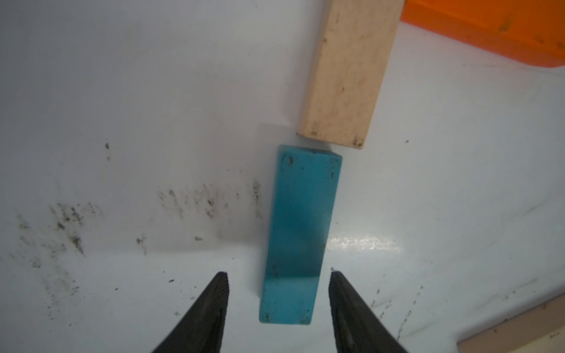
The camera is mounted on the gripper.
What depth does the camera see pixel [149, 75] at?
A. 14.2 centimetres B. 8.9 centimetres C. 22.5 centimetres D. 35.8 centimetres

B

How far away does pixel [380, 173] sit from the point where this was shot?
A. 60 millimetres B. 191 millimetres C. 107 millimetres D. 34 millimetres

C

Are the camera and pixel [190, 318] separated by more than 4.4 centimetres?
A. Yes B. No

A

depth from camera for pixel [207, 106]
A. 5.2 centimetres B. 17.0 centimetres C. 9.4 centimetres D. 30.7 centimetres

C

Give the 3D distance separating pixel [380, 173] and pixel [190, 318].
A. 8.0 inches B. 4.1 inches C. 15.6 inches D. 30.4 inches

B

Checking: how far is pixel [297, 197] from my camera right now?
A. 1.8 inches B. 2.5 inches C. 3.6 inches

C

